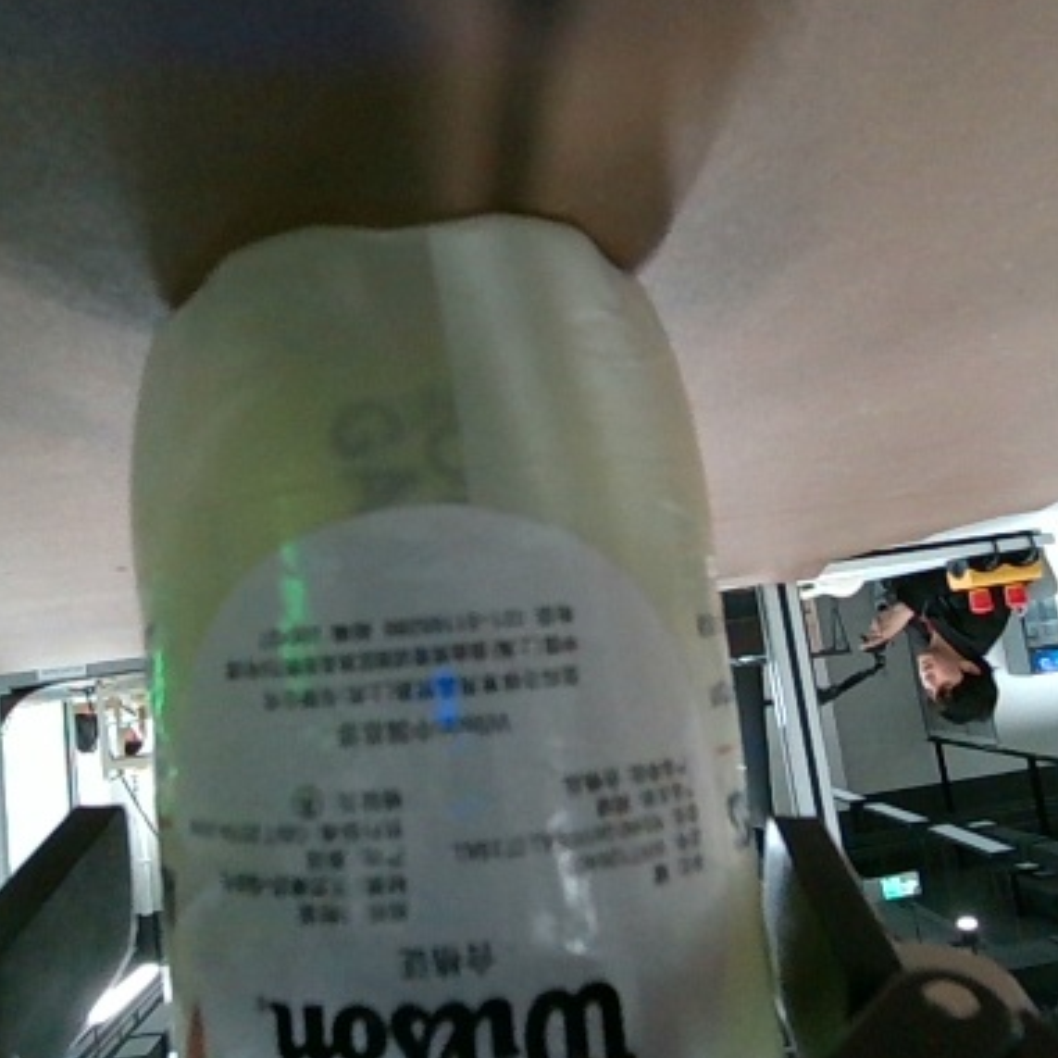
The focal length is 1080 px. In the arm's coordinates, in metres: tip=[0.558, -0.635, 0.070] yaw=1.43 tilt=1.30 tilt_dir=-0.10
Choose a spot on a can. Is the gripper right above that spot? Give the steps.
Can: at (429, 820)
Going straight down, the gripper lands at: (387, 383)
Offset right in the image ≈ 0.004 m
Offset up in the image ≈ 0.068 m (measured parallel to the ground, though from here the point appears below the landing spot)
Image right, in the arm's axes = (cos(yaw), sin(yaw)) = (cos(1.43), sin(1.43)) = (0.140, 0.990)
Image up, in the arm's axes = (-sin(yaw), cos(yaw)) = (-0.990, 0.140)
Move = offset right · image right + offset up · image up = 0.004 · (0.140, 0.990) + 0.068 · (-0.990, 0.140) = (-0.067, 0.013) m
Goal = tip + move = (0.558, -0.635) + (-0.067, 0.013) = (0.491, -0.622) m
Length of the move = √((-0.067)² + 0.013²) = 0.068 m
Lined up (within 0.02 m)? 0.068 ≥ 0.02, so no
